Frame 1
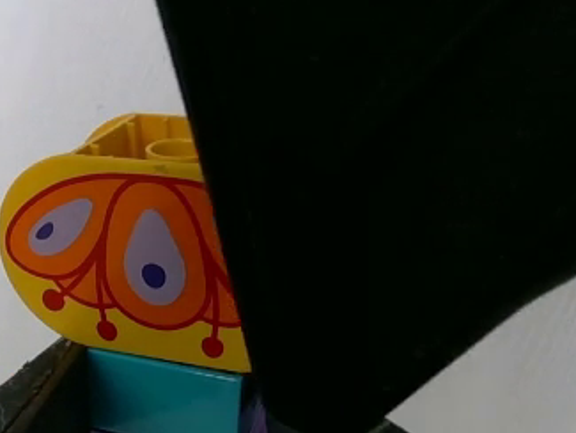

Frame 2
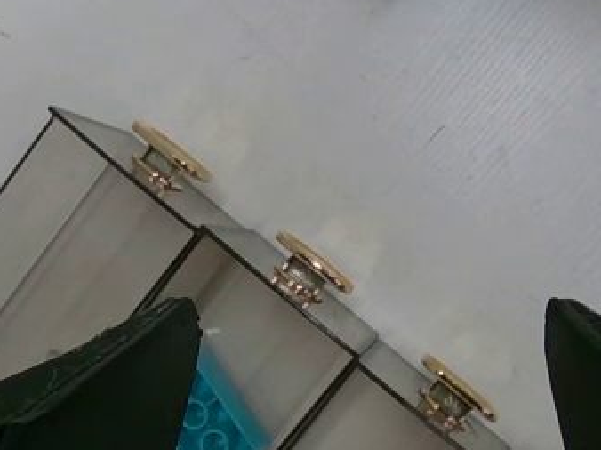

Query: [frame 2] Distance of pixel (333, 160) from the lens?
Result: The depth of pixel (333, 160) is 33.0 cm.
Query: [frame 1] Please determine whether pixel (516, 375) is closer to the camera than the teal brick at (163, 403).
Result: no
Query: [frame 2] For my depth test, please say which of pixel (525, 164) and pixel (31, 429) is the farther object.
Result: Of pixel (525, 164) and pixel (31, 429), the more distant from the viewpoint is pixel (525, 164).
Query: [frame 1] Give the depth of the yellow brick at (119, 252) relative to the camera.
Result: The range from the camera to the yellow brick at (119, 252) is 11.9 cm.
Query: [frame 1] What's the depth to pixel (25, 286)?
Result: Measured from the camera, pixel (25, 286) is 12.7 cm away.
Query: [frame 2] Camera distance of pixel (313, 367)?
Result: Pixel (313, 367) lies at roughly 32.8 cm from the camera.
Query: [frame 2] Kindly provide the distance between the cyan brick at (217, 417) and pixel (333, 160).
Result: Measured in 3D, the distance from the cyan brick at (217, 417) to pixel (333, 160) is 12.8 cm.
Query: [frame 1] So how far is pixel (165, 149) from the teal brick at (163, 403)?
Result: Going straight from pixel (165, 149) to the teal brick at (163, 403) covers 4.9 cm.
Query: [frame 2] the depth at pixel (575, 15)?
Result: Relative to the camera, pixel (575, 15) sits at a depth of 30.4 cm.
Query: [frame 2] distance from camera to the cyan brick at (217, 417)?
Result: From the lens, the cyan brick at (217, 417) is about 31.7 cm away.
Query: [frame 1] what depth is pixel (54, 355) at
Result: The depth of pixel (54, 355) is 12.1 cm.
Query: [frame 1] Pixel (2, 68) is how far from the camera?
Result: Relative to the camera, pixel (2, 68) sits at a depth of 41.5 cm.
